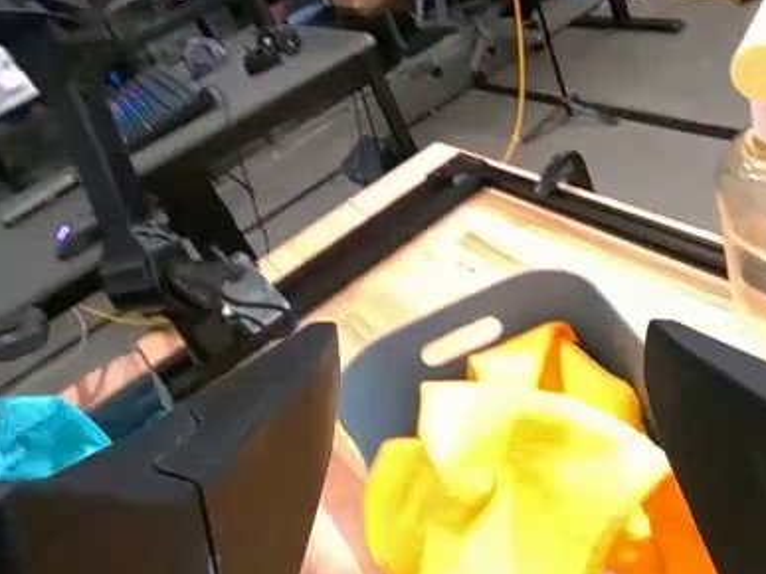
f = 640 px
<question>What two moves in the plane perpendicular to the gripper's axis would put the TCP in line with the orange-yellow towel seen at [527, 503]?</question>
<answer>Right: 3.0 centimetres, down: 16.7 centimetres</answer>
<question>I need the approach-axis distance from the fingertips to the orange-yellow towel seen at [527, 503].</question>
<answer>Around 14.4 centimetres</answer>
